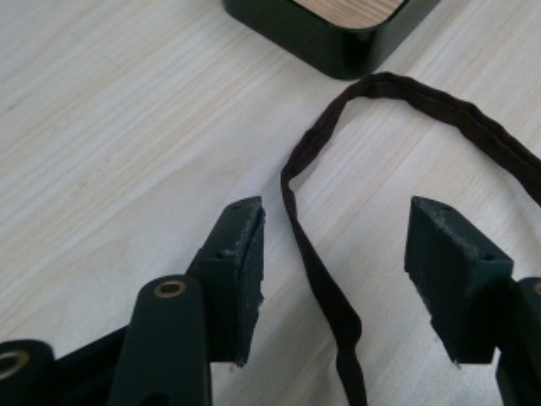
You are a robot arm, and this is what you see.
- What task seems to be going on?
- Reaching to grip a dark strap
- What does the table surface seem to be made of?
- It seems to be made of pale wood or a wood-look material.
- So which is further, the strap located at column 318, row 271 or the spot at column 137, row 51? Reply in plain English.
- The spot at column 137, row 51.
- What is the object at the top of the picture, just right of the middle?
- It is part of a dark, round-cornered object with a wood-grain surface inside its rim.
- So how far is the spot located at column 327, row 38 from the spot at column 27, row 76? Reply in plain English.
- They're about 14.6cm apart.
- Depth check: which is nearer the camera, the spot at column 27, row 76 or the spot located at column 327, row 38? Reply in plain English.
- Looks like the spot located at column 327, row 38.
